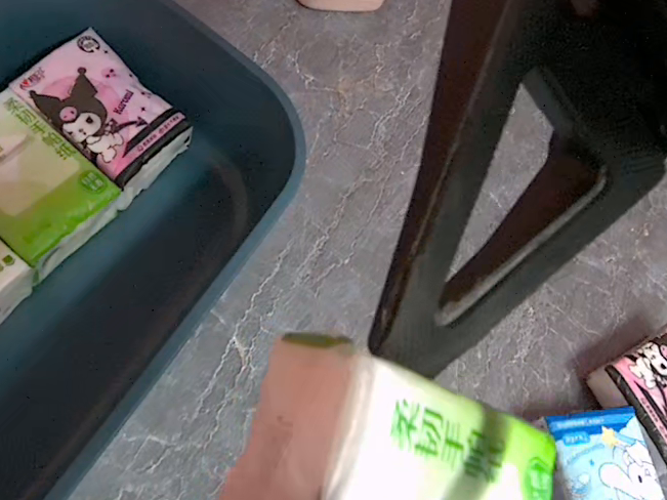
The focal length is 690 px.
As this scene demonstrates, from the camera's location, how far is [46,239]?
29.0 cm

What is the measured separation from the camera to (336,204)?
393mm

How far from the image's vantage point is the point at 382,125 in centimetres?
43.0

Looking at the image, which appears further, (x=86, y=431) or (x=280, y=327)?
(x=280, y=327)

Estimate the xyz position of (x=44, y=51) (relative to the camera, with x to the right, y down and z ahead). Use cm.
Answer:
(-15.1, -9.8, 34.8)

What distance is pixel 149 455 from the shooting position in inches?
11.88

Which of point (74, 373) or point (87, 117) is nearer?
point (74, 373)

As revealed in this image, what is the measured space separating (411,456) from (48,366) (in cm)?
22.9

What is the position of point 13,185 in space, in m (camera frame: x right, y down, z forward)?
(-0.138, -0.027, 0.294)

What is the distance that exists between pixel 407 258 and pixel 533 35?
0.045 m

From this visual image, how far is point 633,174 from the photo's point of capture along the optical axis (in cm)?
15.2

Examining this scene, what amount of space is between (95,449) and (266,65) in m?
0.254

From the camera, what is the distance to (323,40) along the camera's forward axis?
44.5 cm

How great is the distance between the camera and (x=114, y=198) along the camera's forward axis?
314 mm

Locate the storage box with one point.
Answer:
[76,403]

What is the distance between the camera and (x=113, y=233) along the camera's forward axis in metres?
0.333

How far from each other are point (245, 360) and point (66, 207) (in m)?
0.105
